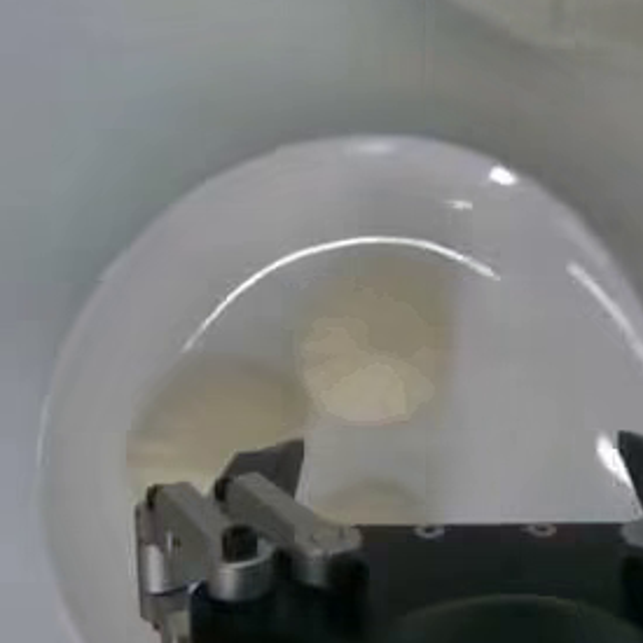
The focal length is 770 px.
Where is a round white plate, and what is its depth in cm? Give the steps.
Location: (382, 239)
Edge pixels: (40, 487), (621, 271)
Span in the image = √((621 - 40)² + (487 - 271)²) = 620 px
Real span ≈ 29.6 cm
Depth = focal length · real span / span in the image = 770 · 29.6 / 620 = 36.8 cm
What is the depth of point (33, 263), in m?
0.358
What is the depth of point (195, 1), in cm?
37.1
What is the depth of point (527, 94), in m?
0.415
